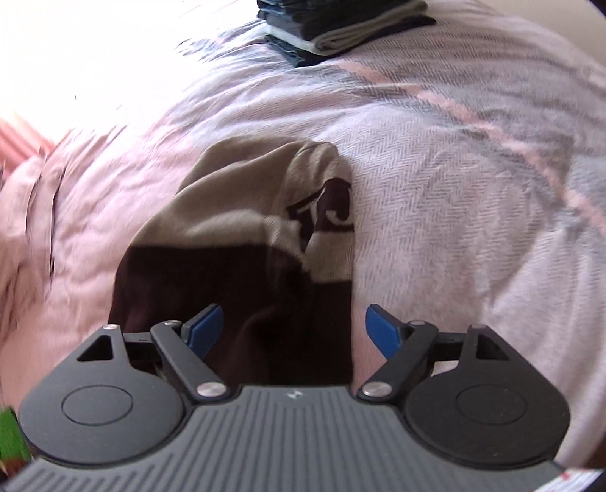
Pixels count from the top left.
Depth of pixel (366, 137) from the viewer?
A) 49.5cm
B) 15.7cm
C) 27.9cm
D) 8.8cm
C

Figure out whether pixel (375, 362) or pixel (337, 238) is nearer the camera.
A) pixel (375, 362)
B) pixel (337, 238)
A

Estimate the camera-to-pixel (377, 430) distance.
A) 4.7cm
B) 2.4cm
A

